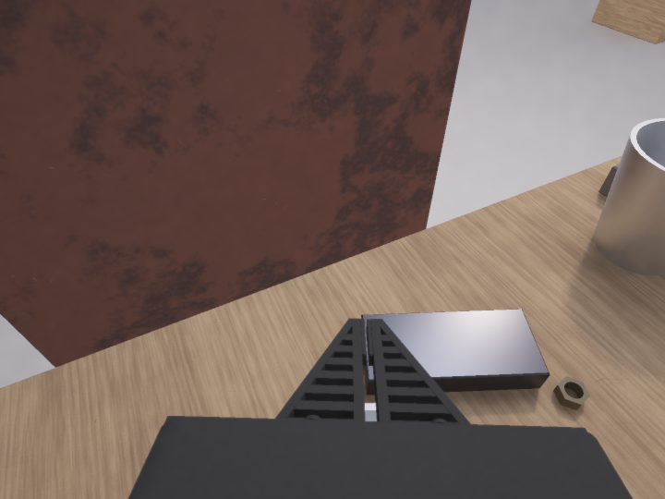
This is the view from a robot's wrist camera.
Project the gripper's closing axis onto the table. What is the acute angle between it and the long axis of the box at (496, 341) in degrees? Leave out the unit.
4

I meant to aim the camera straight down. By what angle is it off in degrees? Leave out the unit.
44

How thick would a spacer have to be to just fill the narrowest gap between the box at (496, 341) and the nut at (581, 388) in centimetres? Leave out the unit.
0.7

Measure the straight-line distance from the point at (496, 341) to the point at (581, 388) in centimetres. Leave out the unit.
4.5

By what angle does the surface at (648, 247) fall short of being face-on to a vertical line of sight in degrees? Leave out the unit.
82

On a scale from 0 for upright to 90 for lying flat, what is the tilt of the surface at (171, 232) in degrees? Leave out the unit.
0

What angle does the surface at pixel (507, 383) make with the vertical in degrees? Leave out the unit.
0

